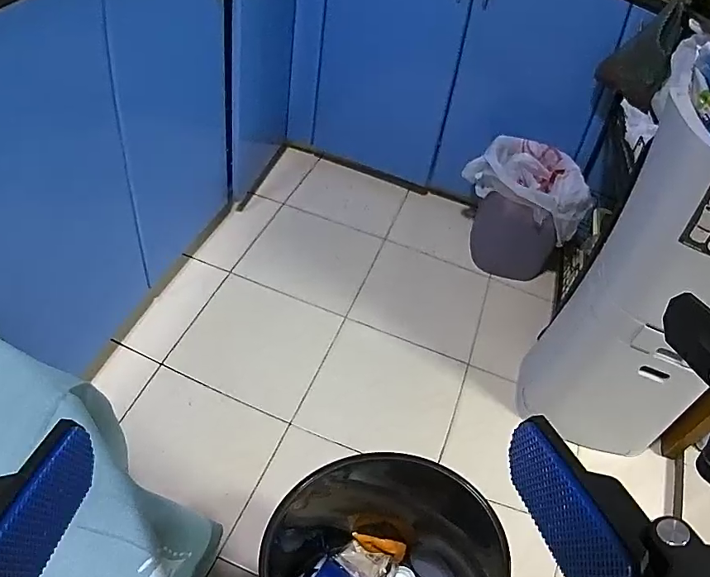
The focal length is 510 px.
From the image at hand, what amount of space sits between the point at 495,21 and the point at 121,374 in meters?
1.158

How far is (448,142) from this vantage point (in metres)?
1.352

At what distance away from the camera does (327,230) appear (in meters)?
1.336

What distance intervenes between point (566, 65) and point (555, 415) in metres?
0.809

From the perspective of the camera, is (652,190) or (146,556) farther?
(652,190)

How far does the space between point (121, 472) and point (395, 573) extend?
1.400ft

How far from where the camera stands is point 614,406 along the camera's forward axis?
898 millimetres

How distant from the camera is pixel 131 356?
0.983 meters

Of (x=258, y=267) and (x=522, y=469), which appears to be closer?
(x=522, y=469)

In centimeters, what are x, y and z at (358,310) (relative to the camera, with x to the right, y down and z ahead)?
(0.8, 5.0, 116.8)

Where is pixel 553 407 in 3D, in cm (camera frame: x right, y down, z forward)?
(40.9, 23.9, 97.2)

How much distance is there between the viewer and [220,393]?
96.7 centimetres

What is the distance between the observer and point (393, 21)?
1.160 metres

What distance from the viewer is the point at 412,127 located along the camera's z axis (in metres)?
1.358

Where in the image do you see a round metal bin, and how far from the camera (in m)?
(483,549), 0.436 m

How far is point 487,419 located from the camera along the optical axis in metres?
1.022

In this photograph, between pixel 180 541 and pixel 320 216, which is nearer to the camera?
pixel 180 541

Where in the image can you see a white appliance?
(672, 284)

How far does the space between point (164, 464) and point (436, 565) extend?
1.771 feet

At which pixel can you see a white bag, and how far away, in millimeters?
(510, 169), 1149 millimeters
